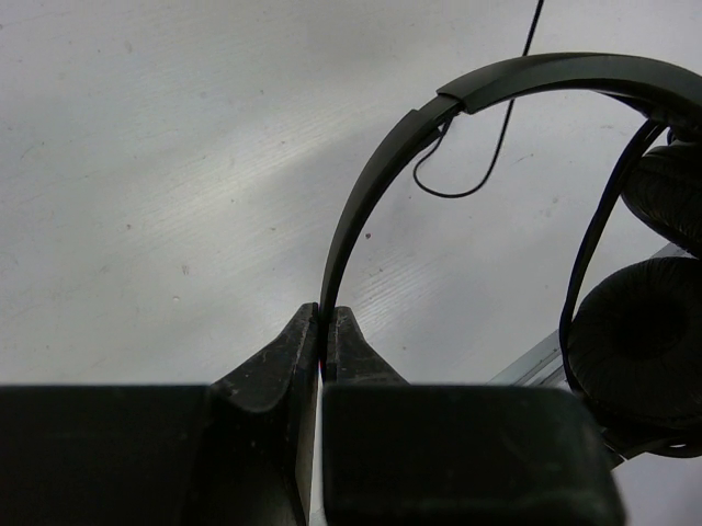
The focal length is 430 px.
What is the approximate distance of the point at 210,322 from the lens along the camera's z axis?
0.295 meters

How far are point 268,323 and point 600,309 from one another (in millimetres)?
211

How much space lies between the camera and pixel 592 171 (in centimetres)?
41.7

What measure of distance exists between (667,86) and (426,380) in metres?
0.278

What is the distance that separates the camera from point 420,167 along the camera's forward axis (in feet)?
1.157

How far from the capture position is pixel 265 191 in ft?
1.016

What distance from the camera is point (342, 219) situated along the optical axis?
121 millimetres

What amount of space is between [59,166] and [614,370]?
315mm

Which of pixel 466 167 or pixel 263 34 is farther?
pixel 466 167

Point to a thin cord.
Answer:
[496,153]

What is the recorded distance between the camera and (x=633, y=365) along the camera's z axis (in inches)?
6.14

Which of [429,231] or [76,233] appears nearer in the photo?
[76,233]

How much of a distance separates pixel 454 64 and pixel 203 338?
0.302 m

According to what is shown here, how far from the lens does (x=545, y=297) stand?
39.3cm

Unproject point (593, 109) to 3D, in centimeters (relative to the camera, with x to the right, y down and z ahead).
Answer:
(24.7, -15.6, 41.9)

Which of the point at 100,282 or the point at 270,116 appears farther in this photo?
the point at 270,116

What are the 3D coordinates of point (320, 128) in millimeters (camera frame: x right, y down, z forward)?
(-17, -104, 325)

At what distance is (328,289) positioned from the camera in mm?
124
